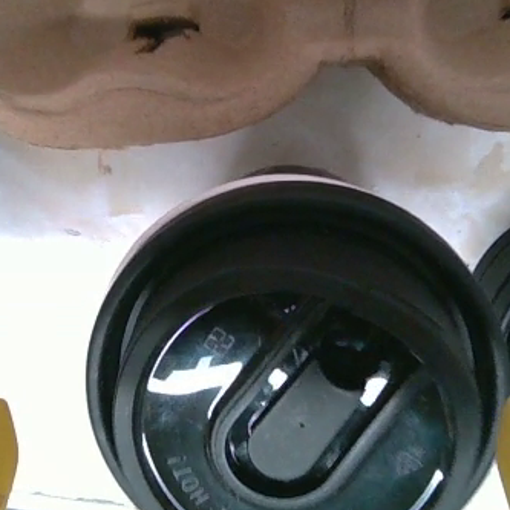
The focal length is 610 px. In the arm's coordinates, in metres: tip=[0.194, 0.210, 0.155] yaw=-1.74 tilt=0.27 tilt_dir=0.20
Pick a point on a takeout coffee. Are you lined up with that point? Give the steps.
Takeout coffee: at (299, 392)
Where the gripper would land: (266, 367)
Gap right in the image ~ 0.006 m
Gap up in the image ~ -0.006 m
Image right, in the arm's axes = (cos(yaw), sin(yaw)) = (cos(-1.74), sin(-1.74)) = (-0.168, -0.986)
Image up, in the arm's axes = (-sin(yaw), cos(yaw)) = (0.986, -0.168)
Move = gap right * image right + gap up * image up = 0.006 * (-0.168, -0.986) + (-0.006) * (0.986, -0.168) = (-0.007, -0.005) m
Goal = tip + move = (0.194, 0.210) + (-0.007, -0.005) = (0.187, 0.205) m
Length of the move = sqrt((-0.007)**2 + (-0.005)**2) = 0.009 m
Lined up (within 0.02 m)? 0.009 < 0.02, so yes
